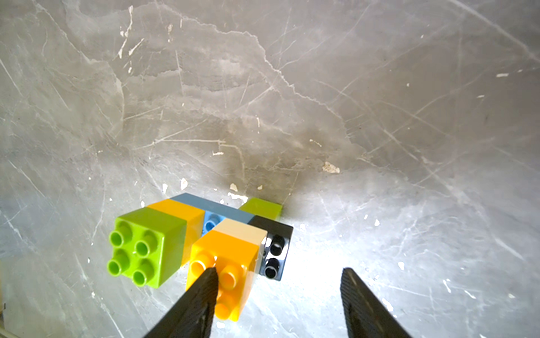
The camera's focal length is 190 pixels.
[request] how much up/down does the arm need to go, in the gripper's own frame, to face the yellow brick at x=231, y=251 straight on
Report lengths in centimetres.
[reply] up by 0.8
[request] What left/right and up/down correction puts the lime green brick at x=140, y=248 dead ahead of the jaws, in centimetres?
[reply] left by 7.8 and up by 0.4
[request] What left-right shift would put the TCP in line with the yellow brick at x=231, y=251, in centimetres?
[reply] left by 2.4
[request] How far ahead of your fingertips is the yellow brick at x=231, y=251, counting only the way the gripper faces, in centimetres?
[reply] 0.7
